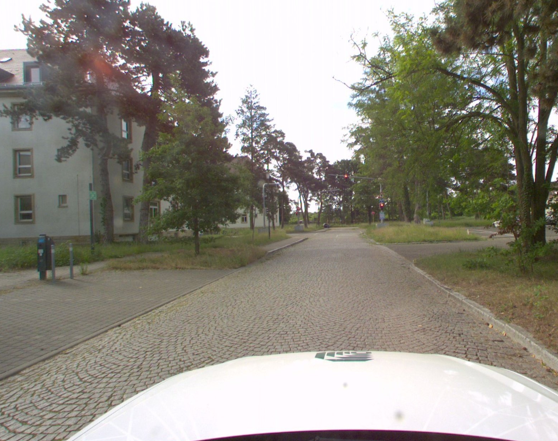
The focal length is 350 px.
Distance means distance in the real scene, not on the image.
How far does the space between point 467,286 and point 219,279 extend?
729cm

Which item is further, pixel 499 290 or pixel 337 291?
pixel 337 291

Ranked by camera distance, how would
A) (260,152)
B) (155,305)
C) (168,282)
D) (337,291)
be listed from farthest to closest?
(260,152) > (168,282) > (155,305) > (337,291)

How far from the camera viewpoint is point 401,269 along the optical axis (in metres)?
10.7

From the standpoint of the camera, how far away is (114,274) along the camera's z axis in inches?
513

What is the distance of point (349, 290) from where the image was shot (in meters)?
7.31

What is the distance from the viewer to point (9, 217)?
2998 centimetres

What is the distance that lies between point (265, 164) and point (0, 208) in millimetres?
34234

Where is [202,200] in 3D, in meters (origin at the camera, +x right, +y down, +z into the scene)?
(-3.11, -0.86, 15.77)

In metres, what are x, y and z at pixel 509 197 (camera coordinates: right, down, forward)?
(5.38, -0.54, 7.25)

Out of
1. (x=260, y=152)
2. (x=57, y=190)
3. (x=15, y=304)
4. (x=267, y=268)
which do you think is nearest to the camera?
(x=15, y=304)

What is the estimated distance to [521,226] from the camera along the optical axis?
7.20 metres

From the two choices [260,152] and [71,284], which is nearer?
[71,284]

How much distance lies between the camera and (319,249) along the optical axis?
19.2 metres

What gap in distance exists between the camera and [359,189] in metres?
68.9

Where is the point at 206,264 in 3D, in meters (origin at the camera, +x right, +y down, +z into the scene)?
(-2.63, 1.67, 14.01)

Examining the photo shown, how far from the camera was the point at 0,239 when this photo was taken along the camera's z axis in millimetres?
30141

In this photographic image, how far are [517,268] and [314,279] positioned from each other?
16.7ft

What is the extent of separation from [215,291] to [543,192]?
971 centimetres

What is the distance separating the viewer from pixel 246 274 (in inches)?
452

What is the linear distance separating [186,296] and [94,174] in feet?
78.5

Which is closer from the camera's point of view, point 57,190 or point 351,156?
point 351,156

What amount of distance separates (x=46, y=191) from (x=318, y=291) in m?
28.5
